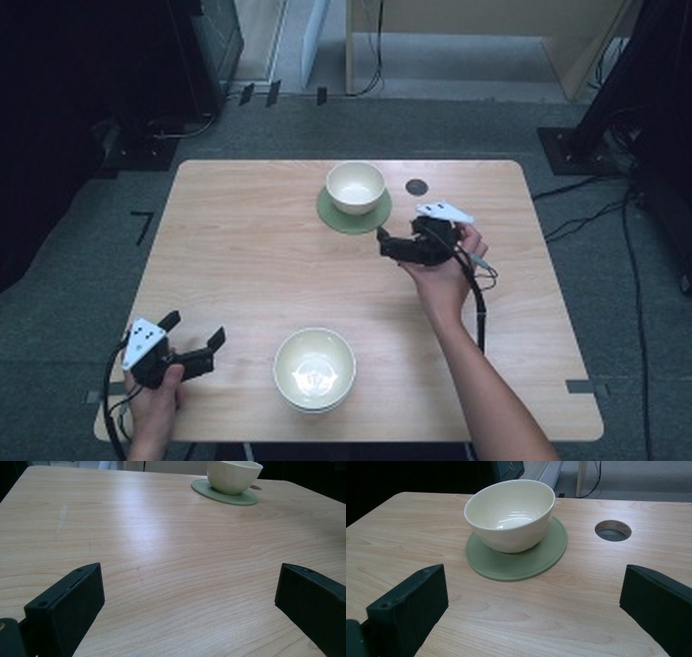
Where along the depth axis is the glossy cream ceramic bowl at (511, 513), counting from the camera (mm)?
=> Roughly 300mm.
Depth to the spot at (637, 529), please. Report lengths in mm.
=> Roughly 256mm.
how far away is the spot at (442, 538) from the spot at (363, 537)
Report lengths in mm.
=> Roughly 188mm.
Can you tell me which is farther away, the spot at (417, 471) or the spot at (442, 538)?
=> The spot at (417, 471).
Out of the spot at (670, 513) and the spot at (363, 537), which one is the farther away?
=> The spot at (363, 537).
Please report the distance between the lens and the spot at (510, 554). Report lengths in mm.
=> Roughly 258mm.
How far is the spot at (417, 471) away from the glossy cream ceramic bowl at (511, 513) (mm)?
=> Roughly 1174mm.
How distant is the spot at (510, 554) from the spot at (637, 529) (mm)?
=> Roughly 188mm.
